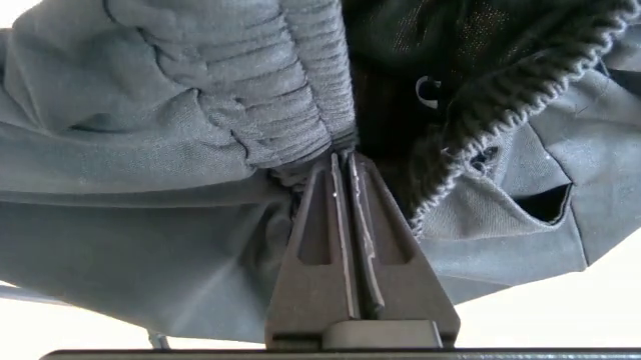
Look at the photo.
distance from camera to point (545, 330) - 1.06 metres
